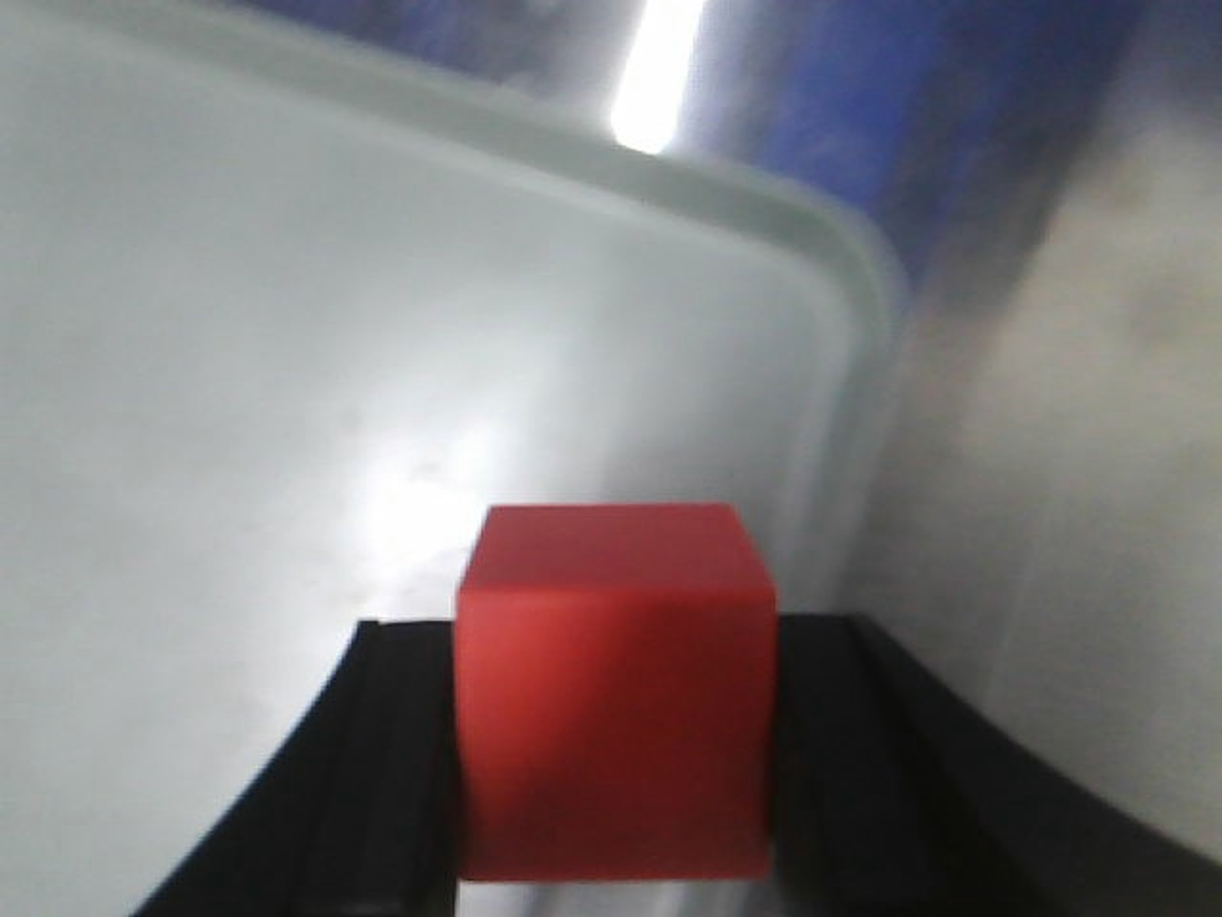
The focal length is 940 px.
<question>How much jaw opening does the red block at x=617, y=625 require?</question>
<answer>about 3.4 cm</answer>
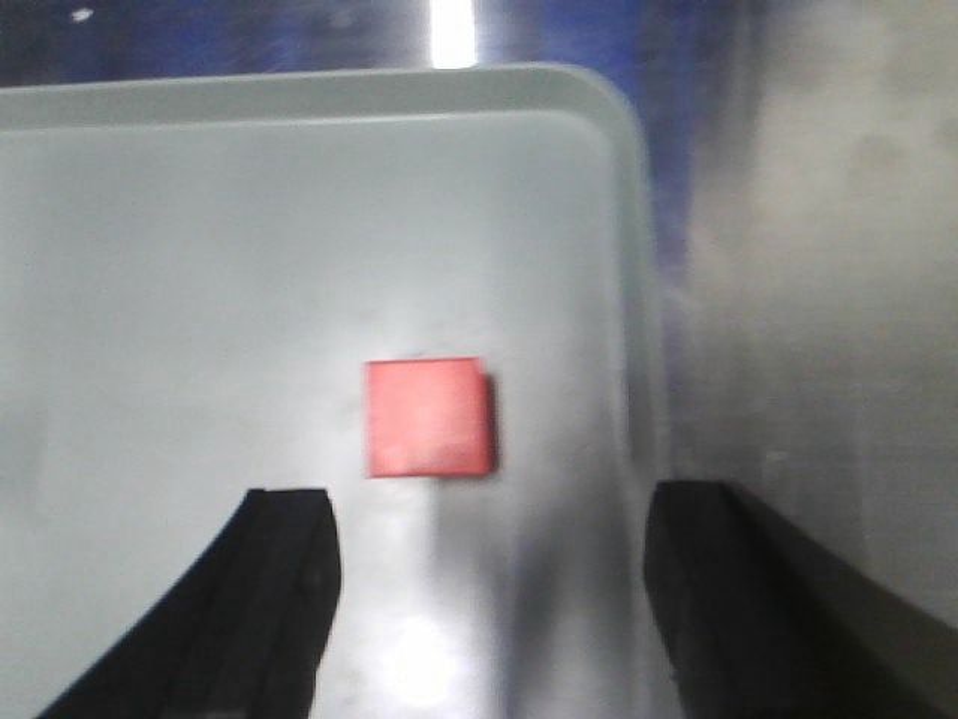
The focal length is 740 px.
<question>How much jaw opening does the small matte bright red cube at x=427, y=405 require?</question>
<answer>about 3.5 cm</answer>
